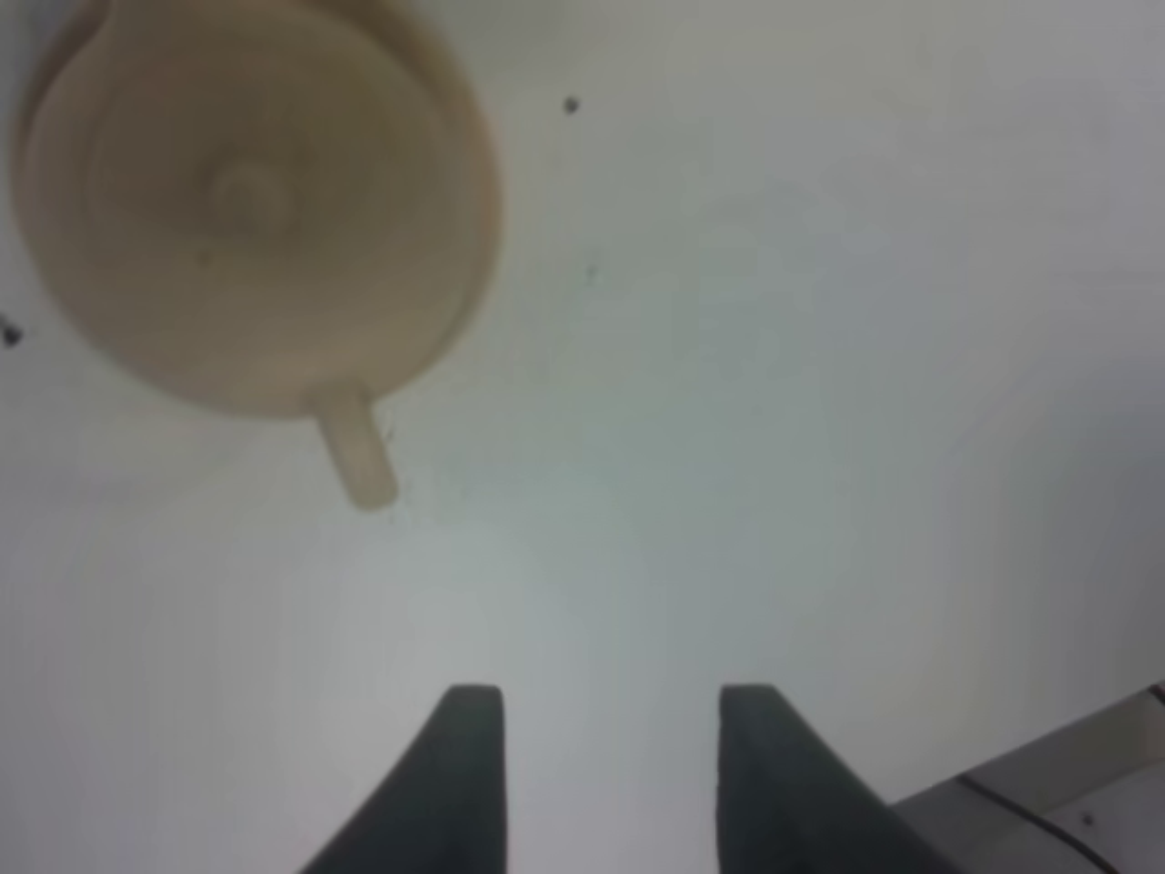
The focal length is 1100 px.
need width of the handle at (341, 408)
[metres] Leave out the unit.
0.013
Looking at this picture, how long is the handle at (341, 408), in metres? Leave out the unit.
0.037
